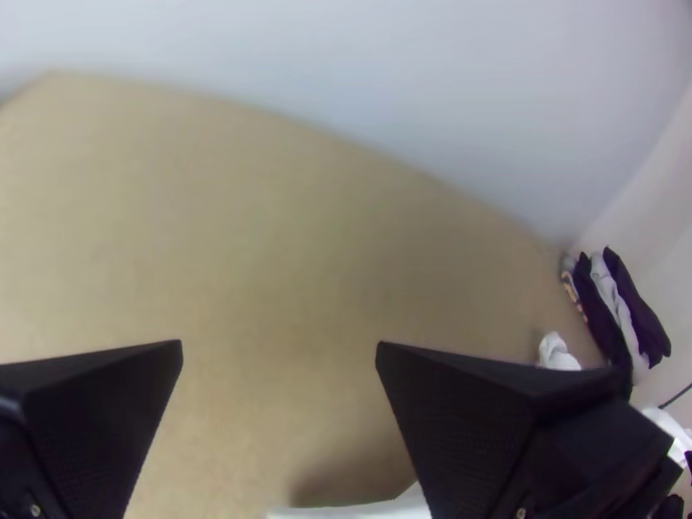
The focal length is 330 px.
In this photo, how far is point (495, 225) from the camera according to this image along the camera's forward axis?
0.55m

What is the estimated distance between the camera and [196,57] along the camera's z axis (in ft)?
1.35

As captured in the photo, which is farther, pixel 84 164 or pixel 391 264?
pixel 391 264

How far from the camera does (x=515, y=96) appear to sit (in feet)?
1.90

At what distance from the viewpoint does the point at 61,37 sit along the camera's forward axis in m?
0.29

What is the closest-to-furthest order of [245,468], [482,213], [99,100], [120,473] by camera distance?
[120,473] < [245,468] < [99,100] < [482,213]

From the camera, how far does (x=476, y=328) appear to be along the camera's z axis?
1.056 ft

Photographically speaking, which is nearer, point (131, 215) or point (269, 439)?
point (269, 439)

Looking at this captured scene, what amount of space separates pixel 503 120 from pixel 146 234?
0.70 meters

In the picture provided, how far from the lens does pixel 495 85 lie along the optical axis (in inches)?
21.92

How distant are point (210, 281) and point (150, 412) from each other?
140 mm

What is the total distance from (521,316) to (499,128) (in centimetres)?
44.1

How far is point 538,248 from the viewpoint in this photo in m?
0.63

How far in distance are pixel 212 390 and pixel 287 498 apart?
0.07 meters

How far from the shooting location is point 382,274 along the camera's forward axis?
0.978ft

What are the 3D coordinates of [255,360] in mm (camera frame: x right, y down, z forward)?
(-53, 61, 187)

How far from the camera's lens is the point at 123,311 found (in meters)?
0.16

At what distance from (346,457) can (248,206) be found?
8.19 inches

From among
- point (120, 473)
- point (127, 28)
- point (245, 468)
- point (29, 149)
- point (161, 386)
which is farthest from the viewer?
point (127, 28)

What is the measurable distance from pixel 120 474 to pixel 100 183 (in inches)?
9.33

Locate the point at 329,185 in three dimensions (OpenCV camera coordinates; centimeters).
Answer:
(-1.7, -7.9, 34.9)

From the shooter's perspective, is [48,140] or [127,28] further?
[127,28]

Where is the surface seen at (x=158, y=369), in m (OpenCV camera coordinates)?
(-0.052, 0.032, 0.080)
